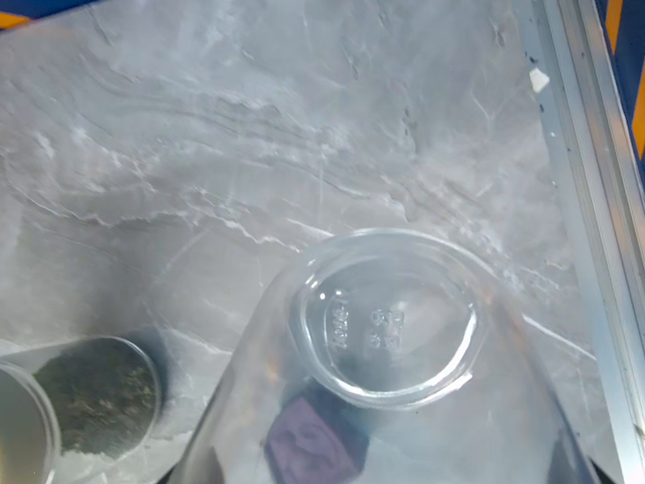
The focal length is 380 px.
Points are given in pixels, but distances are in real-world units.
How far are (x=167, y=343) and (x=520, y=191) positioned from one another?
0.920ft

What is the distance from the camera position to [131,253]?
323mm

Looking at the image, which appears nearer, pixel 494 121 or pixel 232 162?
pixel 494 121

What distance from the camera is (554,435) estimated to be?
0.154 meters

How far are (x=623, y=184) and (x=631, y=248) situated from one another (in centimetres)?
4.8

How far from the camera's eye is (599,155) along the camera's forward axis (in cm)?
26.4

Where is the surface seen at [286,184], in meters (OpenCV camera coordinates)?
(-0.024, -0.040, 0.293)

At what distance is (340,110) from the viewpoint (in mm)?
287

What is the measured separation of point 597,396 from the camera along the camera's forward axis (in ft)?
0.734

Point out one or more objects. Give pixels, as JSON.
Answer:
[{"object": "purple cube", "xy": [311, 450]}]

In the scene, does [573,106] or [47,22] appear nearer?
[573,106]

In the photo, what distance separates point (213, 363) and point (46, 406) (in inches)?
3.93

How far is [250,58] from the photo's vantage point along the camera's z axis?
1.013 feet

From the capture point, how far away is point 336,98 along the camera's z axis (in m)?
0.288

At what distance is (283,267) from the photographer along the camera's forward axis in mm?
289

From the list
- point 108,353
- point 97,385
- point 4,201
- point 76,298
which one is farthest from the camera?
point 4,201

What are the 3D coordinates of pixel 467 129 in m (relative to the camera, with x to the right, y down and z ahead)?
(0.104, -0.075, 0.260)

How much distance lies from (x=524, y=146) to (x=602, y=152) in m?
0.079
